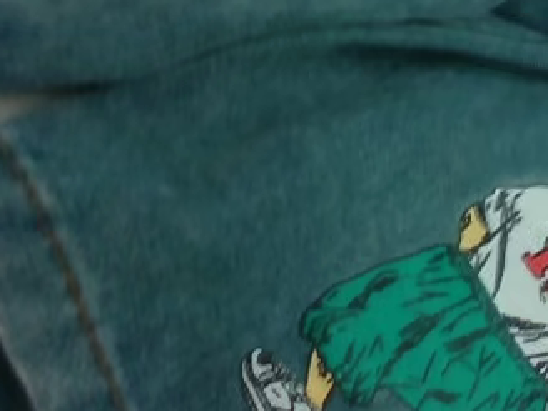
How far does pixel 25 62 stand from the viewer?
21.4 cm

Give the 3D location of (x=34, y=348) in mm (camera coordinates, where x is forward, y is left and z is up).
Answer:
(194, 44, -27)

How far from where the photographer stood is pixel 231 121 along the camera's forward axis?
245mm

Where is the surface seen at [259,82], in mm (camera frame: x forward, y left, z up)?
(255, 4, 31)

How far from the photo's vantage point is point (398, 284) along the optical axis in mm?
251

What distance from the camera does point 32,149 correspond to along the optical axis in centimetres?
20.7

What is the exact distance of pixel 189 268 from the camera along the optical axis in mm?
219

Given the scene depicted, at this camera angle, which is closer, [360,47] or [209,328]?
[209,328]

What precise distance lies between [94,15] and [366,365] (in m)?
0.098

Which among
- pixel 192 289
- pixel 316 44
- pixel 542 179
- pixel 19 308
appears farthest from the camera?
pixel 542 179

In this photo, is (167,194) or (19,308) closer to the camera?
(19,308)

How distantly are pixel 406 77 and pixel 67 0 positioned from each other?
102 mm

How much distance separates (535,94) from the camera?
0.312 meters

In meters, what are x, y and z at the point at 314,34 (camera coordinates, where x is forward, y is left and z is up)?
(0.256, -0.010, 0.043)

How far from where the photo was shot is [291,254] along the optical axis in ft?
0.774

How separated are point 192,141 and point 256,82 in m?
0.028

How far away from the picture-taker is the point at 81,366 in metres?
0.197

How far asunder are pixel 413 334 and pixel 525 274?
46 millimetres

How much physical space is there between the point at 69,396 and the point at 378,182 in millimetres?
101

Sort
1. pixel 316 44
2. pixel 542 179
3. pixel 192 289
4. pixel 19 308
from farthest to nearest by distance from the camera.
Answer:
pixel 542 179 > pixel 316 44 > pixel 192 289 > pixel 19 308

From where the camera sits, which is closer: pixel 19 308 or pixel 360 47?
pixel 19 308

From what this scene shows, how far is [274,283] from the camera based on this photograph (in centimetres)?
23.0

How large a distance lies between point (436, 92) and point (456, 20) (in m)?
0.022
